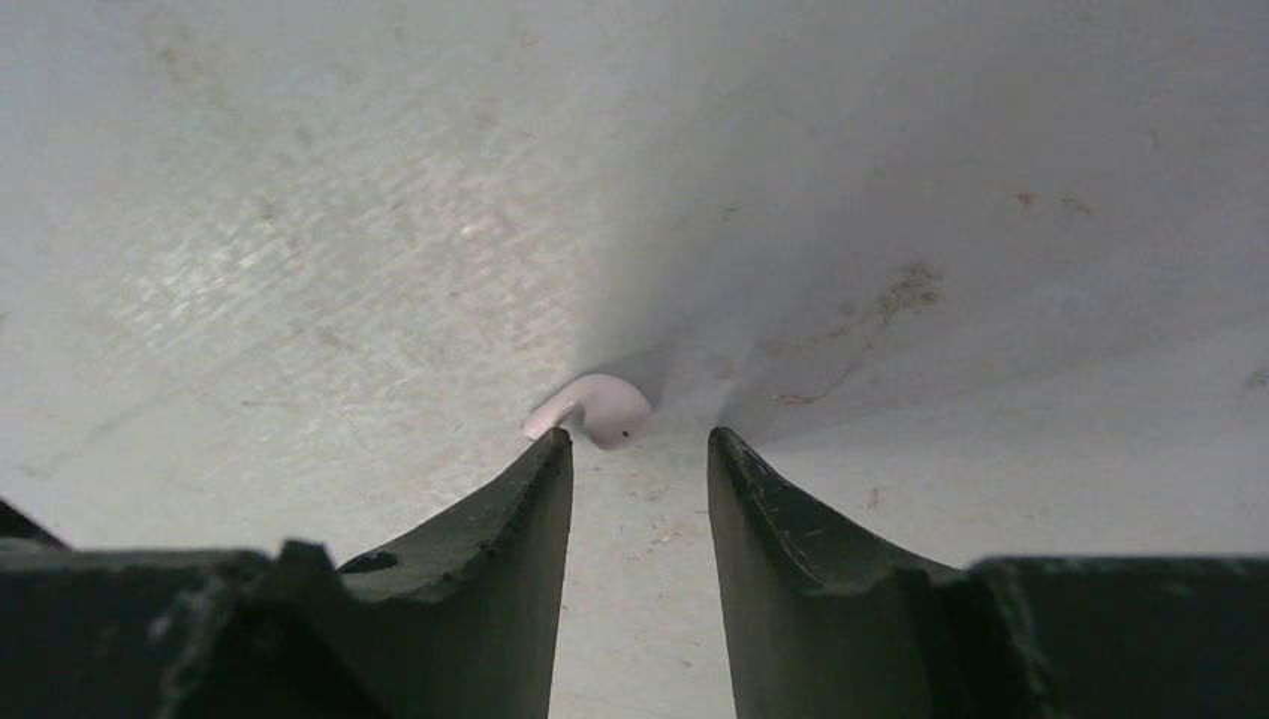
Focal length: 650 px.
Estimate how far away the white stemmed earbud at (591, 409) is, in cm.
15.0
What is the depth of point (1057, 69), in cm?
10.0
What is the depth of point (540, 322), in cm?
13.8
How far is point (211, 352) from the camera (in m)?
0.155
